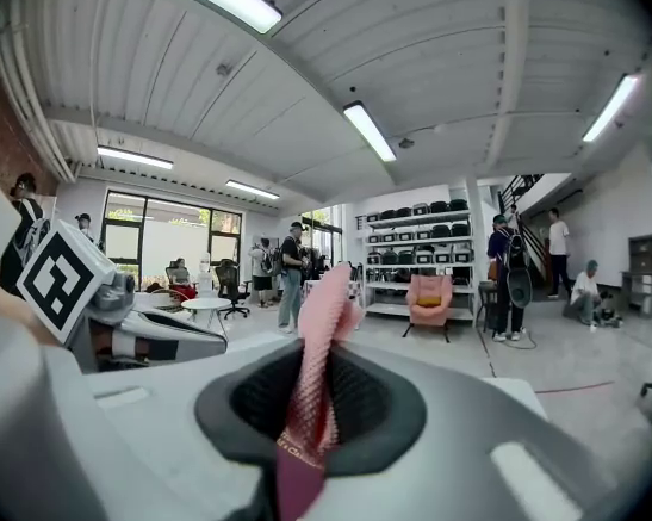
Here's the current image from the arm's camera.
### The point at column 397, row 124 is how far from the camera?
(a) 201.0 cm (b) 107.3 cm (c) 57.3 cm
(a)

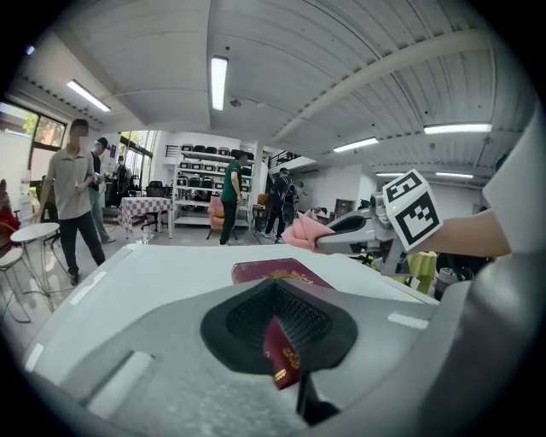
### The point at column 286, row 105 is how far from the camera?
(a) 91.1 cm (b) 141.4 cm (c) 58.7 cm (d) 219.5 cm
(d)

